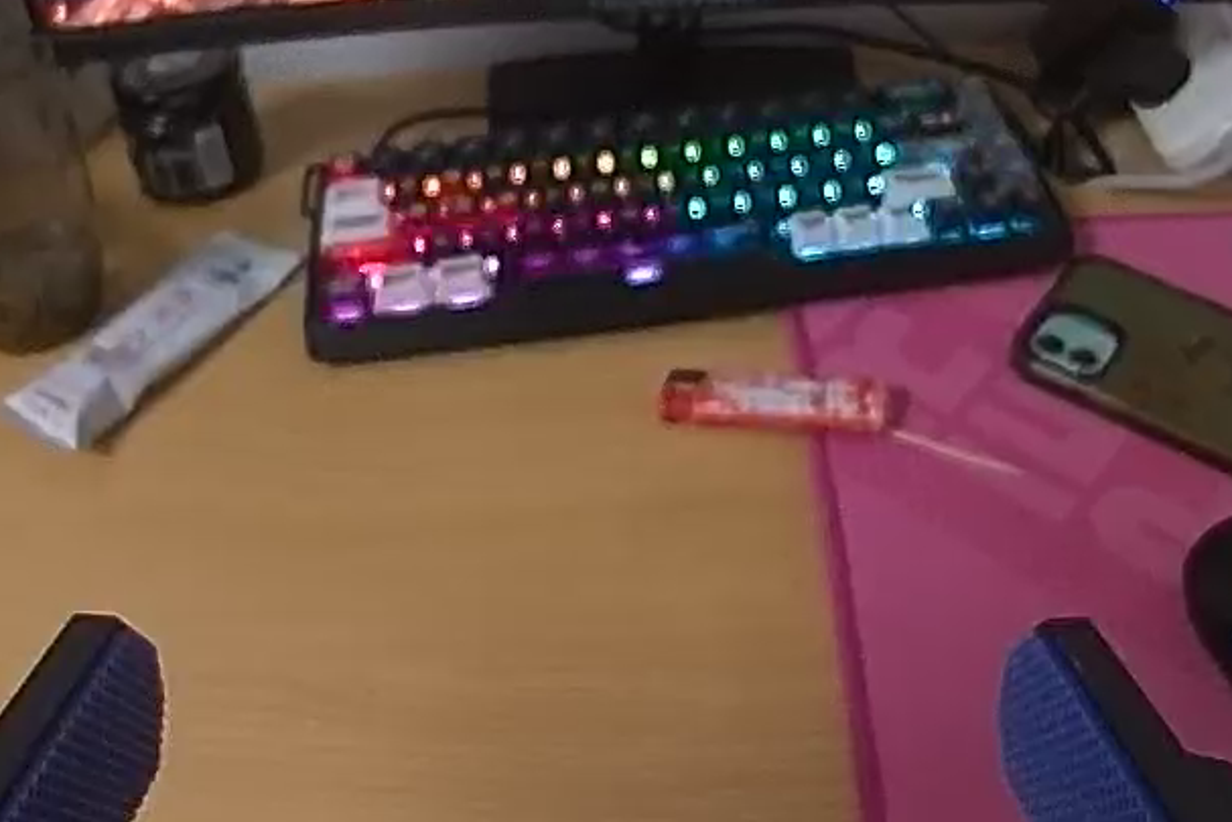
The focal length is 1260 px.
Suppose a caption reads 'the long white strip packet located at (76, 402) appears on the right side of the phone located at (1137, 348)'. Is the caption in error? Yes.
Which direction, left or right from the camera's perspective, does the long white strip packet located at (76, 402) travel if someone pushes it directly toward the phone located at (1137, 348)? Right.
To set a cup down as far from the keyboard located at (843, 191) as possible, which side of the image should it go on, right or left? Left.
